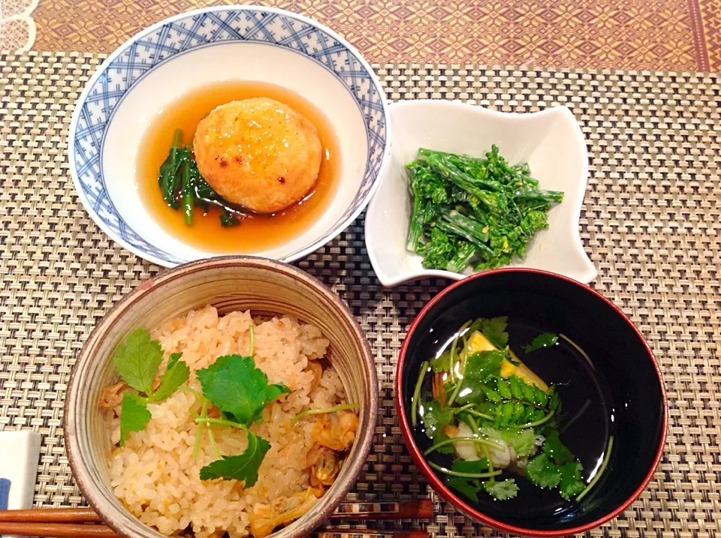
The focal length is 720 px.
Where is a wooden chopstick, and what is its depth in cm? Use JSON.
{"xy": [384, 510], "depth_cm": 34.0}
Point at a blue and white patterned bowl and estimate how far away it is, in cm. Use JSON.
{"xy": [199, 67], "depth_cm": 43.0}
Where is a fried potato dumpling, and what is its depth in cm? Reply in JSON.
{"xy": [257, 153], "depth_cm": 39.3}
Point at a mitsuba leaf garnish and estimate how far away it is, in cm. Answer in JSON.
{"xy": [143, 377], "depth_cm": 29.8}
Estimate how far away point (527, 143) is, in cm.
42.1
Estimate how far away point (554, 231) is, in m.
0.396
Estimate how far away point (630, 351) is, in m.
0.328
